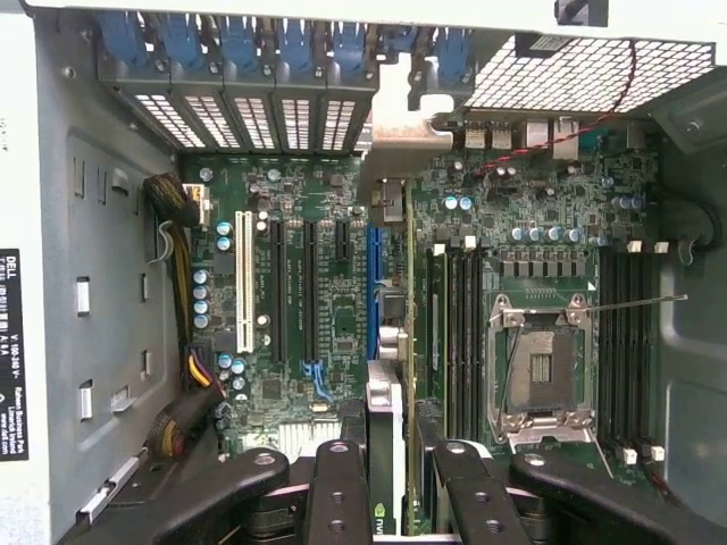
Q1. From where the camera is, is the blue slot latches seen at [297, 47] the more distant one compared to the spot at [261, 200]?
A1. nope

Q2. In this photo, does the spot at [446, 168] lie less than 67 centimetres from the point the shot was taken from?
A2. yep

Q3. How far back from the lens is the spot at [568, 493]? Measure in cm. Say it as you would aloud.
A3. nine centimetres

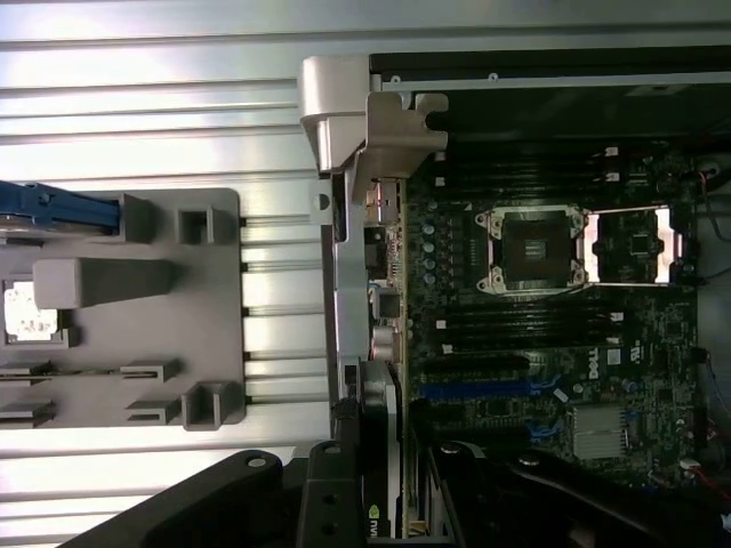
Q4. From where the camera is, is the spot at [628, 196] the more distant one compared to the spot at [248, 478]?
A4. yep

Q5. In this photo, does the spot at [384, 428] lie less than 30 centimetres from the point the shot was taken from?
A5. yep

Q6. How far back from the lens is the spot at [281, 380]? Measure in cm. Say it as you would aloud.
A6. forty centimetres

